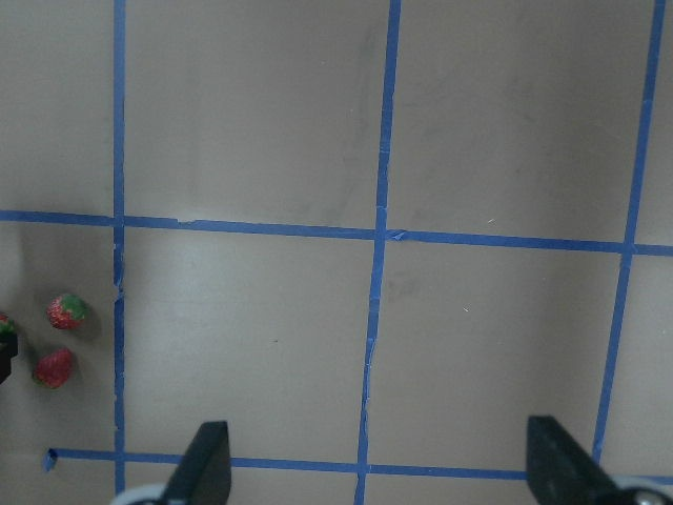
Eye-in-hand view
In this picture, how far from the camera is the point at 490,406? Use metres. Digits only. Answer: 0.49
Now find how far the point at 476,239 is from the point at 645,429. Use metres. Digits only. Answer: 0.26
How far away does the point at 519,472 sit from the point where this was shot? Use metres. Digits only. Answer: 0.50
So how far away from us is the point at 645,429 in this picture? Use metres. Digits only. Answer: 0.49
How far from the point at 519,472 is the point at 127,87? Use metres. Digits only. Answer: 0.53
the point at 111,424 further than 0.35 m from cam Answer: Yep.
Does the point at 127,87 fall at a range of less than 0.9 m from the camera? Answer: Yep.
